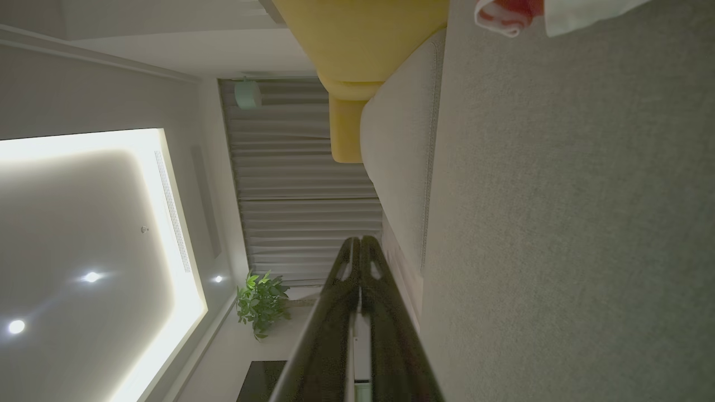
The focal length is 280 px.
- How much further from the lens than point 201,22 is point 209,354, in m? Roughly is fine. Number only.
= 1.7
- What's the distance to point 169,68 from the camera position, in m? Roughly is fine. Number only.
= 2.7
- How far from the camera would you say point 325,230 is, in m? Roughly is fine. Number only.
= 4.1
